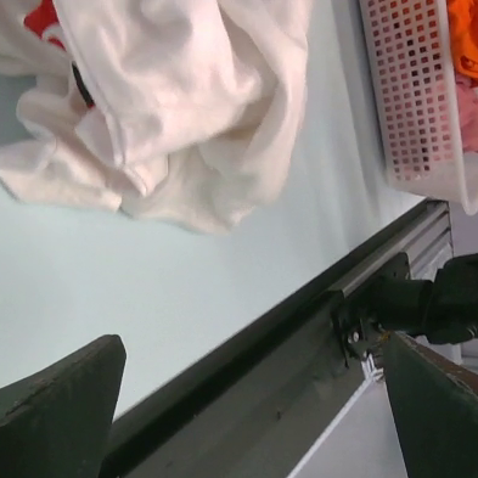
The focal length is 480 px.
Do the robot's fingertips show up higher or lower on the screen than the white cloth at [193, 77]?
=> lower
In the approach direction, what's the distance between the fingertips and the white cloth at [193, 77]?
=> 10 centimeters
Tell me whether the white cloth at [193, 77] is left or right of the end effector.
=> left
